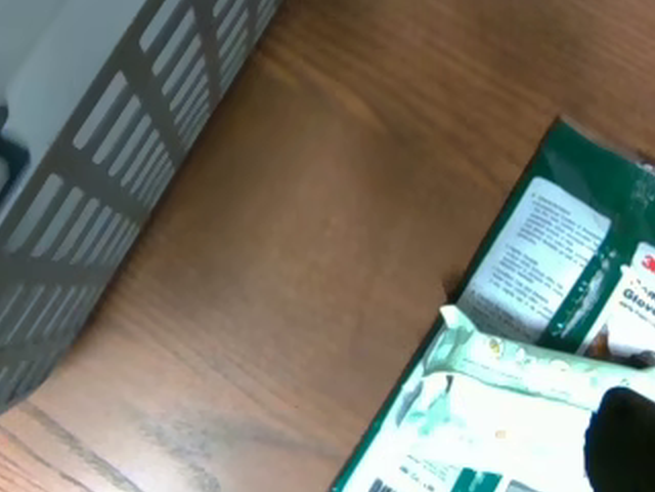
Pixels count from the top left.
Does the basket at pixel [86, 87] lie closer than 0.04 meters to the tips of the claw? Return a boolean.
False
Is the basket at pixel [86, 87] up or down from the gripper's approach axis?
Up
